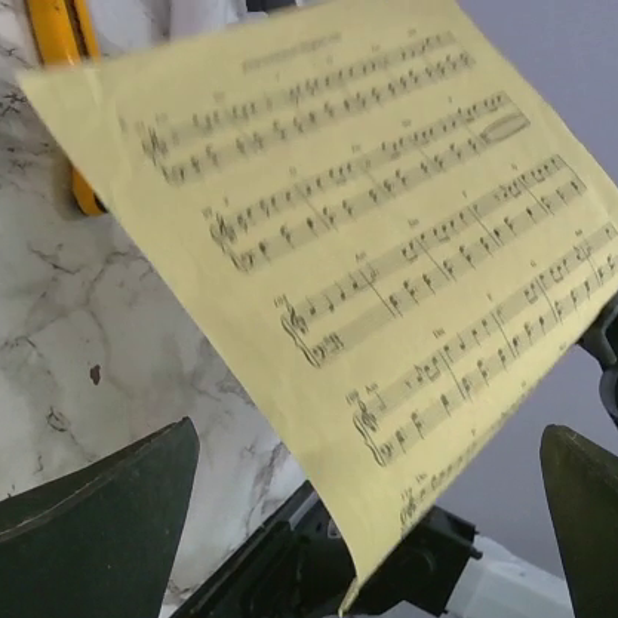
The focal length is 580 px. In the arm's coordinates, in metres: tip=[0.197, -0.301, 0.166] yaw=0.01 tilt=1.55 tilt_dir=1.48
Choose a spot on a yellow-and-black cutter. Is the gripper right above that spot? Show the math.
Yellow-and-black cutter: pixel (64, 33)
Going straight down, the gripper lands: left of the image
Gap right in the image ≈ -0.033 m, after correcting for the viewing angle (in raw pixels, the point is right of the landing spot)
Gap up in the image ≈ 0.192 m
Image right, in the arm's axes = (cos(yaw), sin(yaw)) = (cos(0.01), sin(0.01)) = (1.000, 0.010)
Image up, in the arm's axes = (-sin(yaw), cos(yaw)) = (-0.010, 1.000)
Move = gap right · image right + gap up · image up = -0.033 · (1.000, 0.010) + 0.192 · (-0.010, 1.000) = (-0.035, 0.192) m
Target = tip + move = (0.197, -0.301) + (-0.035, 0.192) = (0.162, -0.109) m
Distance to move = √((-0.035)² + 0.192²) = 0.195 m
Lined up (within 0.02 m)? 0.195 ≥ 0.02, so no
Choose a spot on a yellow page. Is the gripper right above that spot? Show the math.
Yellow page: pixel (386, 233)
Going straight down, the gripper lands: left of the image
Gap right in the image ≈ 0.026 m
Gap up in the image ≈ 0.100 m
Image right, in the arm's axes = (cos(yaw), sin(yaw)) = (cos(0.01), sin(0.01)) = (1.000, 0.010)
Image up, in the arm's axes = (-sin(yaw), cos(yaw)) = (-0.010, 1.000)
Move = gap right · image right + gap up · image up = 0.026 · (1.000, 0.010) + 0.100 · (-0.010, 1.000) = (0.025, 0.100) m
Target = tip + move = (0.197, -0.301) + (0.025, 0.100) = (0.222, -0.201) m
Distance to move = √(0.025² + 0.100²) = 0.103 m
Lined up (within 0.02 m)? 0.103 ≥ 0.02, so no
